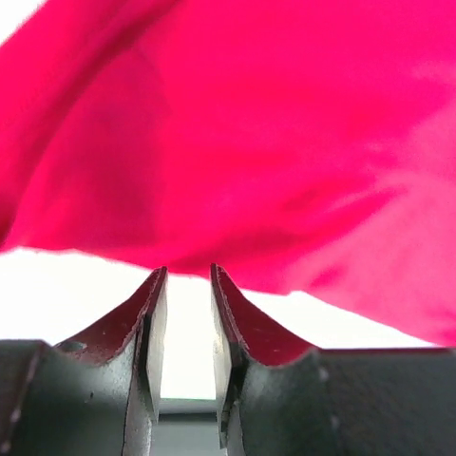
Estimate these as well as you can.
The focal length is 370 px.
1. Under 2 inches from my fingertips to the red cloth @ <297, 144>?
no
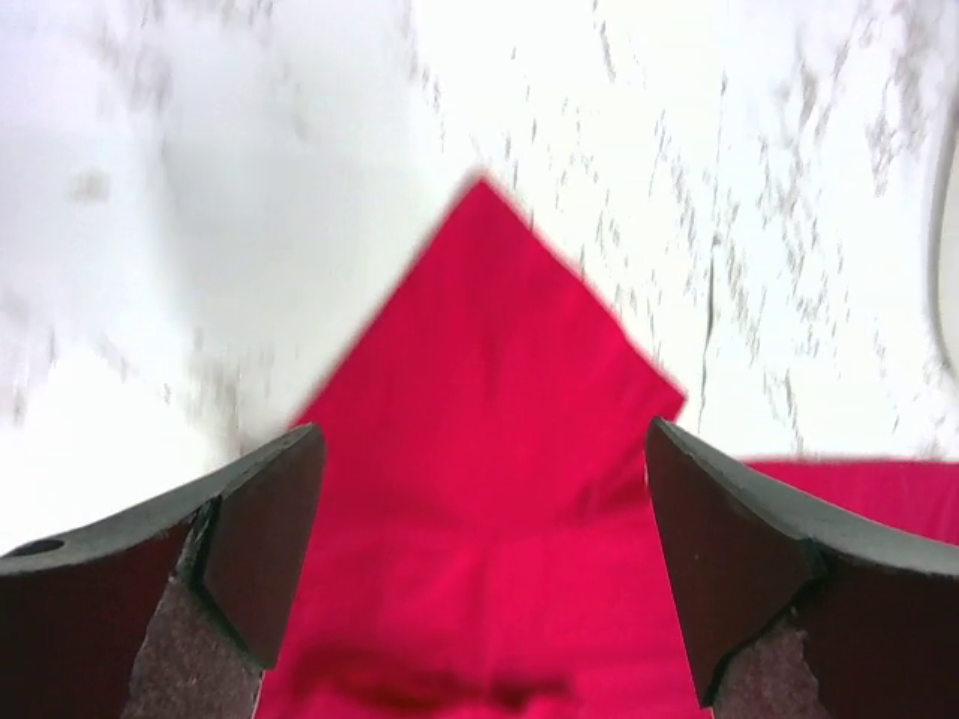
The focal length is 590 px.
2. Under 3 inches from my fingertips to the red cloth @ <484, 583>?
no
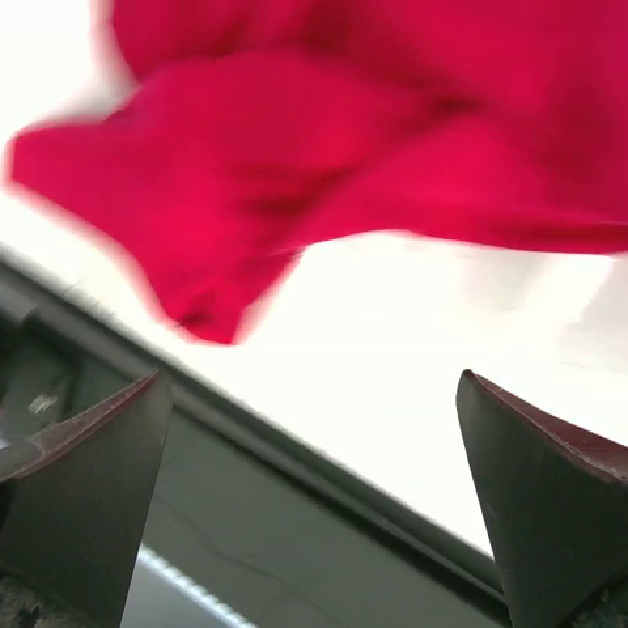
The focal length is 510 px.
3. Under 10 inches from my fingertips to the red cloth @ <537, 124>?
yes
